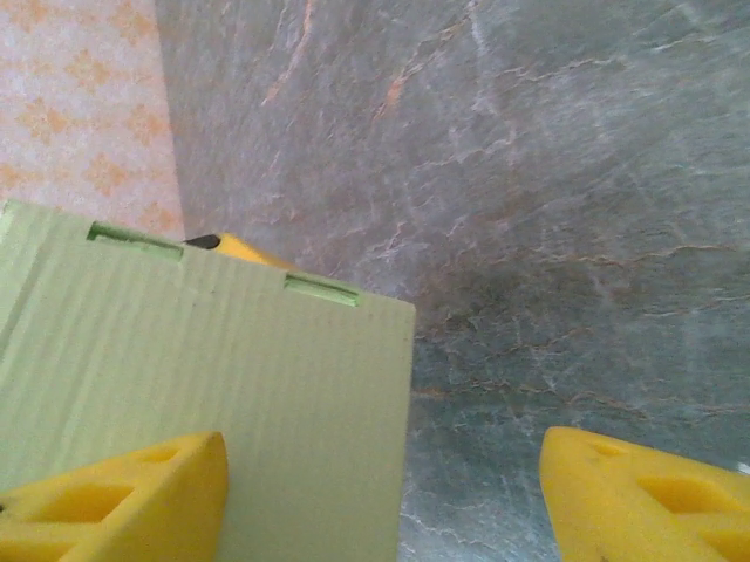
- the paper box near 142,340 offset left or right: Left: 5.1 centimeters
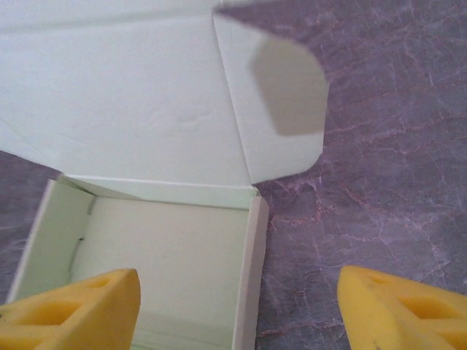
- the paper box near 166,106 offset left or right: Left: 3.1 centimeters
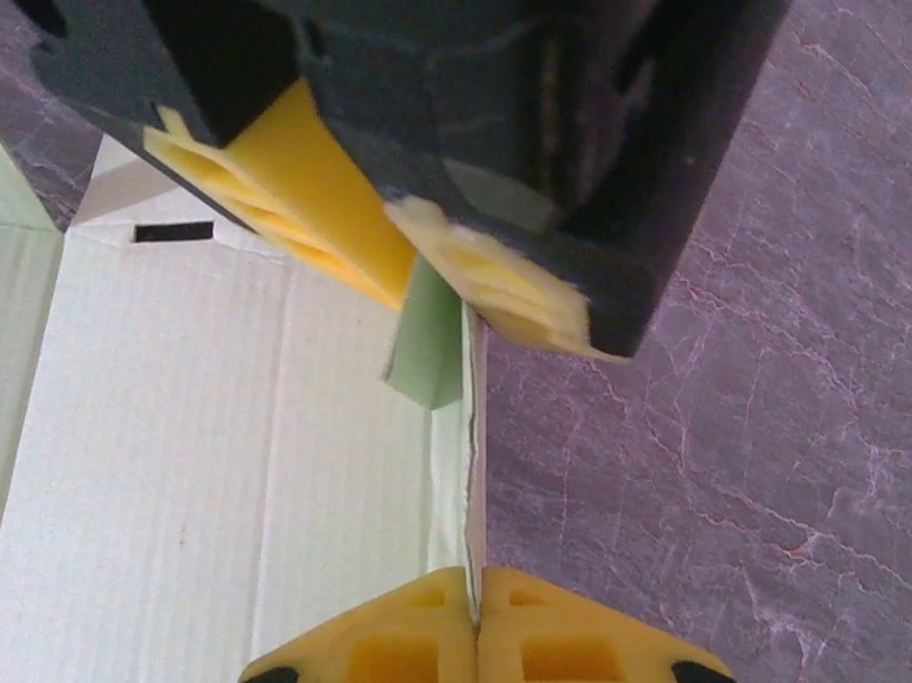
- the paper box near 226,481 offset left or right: Left: 5.4 centimeters
